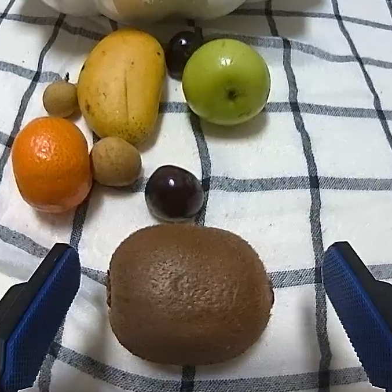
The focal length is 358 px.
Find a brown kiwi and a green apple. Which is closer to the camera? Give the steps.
Brown kiwi: pixel (189, 301), depth ≈ 10.9 cm
Green apple: pixel (225, 80), depth ≈ 17.9 cm
Depths: 10.9 < 17.9
Closer: brown kiwi
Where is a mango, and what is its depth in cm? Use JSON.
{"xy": [122, 85], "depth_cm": 18.2}
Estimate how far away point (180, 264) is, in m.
0.116
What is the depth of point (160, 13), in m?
0.209
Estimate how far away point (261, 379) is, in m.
0.132
